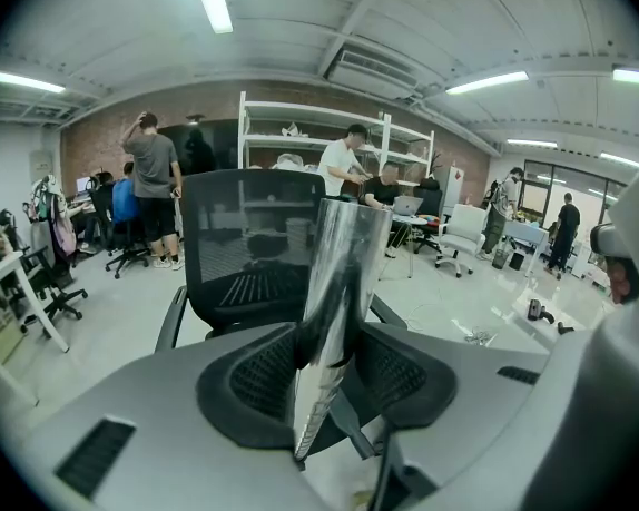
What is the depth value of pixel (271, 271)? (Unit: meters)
0.56 m.
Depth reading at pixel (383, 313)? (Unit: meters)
0.43 m.
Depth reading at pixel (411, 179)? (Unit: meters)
3.16 m.
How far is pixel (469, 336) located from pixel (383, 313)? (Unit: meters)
1.31 m.
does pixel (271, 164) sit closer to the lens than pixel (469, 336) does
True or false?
False.
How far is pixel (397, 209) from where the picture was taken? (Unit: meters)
1.53 m.
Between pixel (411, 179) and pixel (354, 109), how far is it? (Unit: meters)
1.88 m.
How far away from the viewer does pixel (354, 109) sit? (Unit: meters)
2.34 m.
